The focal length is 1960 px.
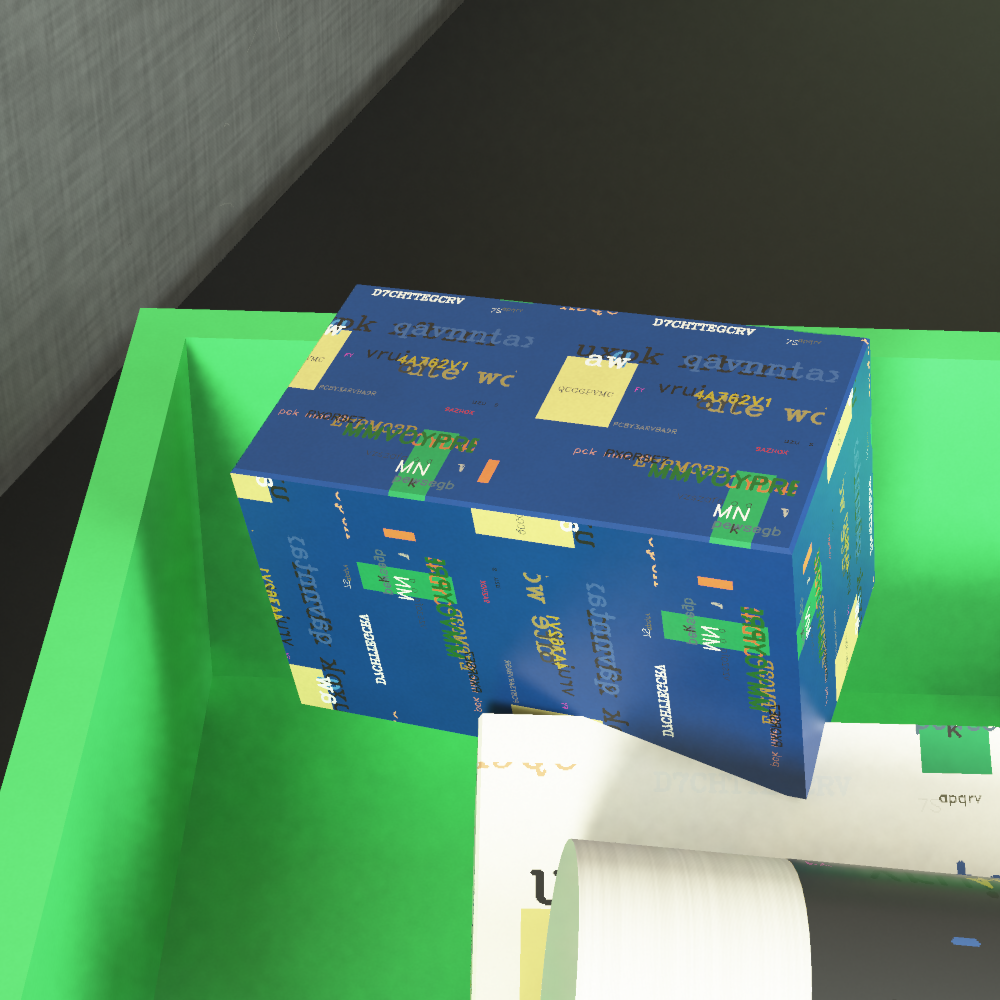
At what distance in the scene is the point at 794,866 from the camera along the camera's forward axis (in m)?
0.355

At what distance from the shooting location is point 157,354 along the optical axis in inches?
19.53

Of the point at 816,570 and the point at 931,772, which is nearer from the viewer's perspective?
the point at 816,570

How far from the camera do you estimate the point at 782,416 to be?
0.392m

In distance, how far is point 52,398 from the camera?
697mm

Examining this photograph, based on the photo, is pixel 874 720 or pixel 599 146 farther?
pixel 599 146

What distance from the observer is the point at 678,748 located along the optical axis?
41.4 cm

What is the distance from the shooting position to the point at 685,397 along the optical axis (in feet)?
1.316

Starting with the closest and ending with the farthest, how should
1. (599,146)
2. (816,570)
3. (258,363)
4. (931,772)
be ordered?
(816,570)
(931,772)
(258,363)
(599,146)

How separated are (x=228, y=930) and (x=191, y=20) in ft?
1.233

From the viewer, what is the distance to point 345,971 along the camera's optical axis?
19.24 inches

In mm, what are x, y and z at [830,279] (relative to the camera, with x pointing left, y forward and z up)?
(-130, 772, 87)

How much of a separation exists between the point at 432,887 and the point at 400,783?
1.52 inches

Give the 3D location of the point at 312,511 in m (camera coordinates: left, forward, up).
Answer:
(0.039, 0.404, -0.002)

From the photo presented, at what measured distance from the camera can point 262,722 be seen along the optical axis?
0.559 metres

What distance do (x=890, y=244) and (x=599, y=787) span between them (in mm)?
439

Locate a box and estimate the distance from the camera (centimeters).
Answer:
(571, 522), 37.9 centimeters

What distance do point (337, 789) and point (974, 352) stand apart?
8.16 inches
